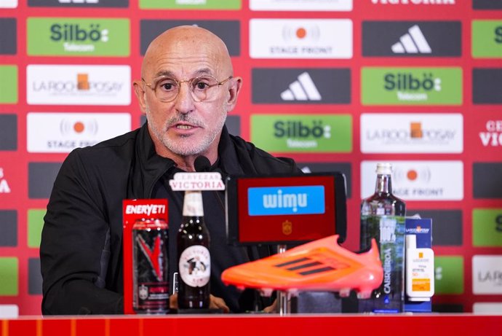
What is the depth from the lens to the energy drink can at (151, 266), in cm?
521.5
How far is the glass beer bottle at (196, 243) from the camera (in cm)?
522.6
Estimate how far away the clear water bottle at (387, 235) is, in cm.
533.9
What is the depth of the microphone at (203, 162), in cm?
548.0
